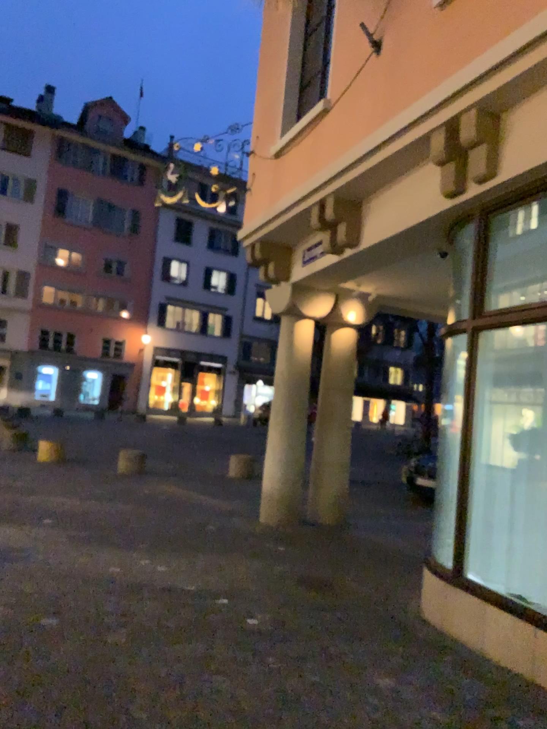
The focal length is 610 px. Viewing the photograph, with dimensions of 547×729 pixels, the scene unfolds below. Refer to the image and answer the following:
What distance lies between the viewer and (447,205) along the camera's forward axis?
437cm

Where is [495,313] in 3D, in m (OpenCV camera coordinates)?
(1.45, -0.28, 3.98)

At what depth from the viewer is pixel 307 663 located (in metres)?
3.24

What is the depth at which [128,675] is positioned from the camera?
2.94 meters

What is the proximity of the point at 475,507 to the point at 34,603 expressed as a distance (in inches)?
114

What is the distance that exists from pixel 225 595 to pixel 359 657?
1.19 meters

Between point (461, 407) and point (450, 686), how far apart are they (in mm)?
1749

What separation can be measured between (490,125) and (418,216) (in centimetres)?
98

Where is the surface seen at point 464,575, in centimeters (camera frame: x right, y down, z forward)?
(129, 147, 410)

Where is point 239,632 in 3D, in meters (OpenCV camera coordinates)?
(-0.20, 1.63, 3.61)

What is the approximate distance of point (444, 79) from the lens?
157 inches

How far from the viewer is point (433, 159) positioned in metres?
4.35

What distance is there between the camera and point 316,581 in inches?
192

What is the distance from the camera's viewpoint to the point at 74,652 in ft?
10.4

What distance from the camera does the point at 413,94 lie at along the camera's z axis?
4.48m

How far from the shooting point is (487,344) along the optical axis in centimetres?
404
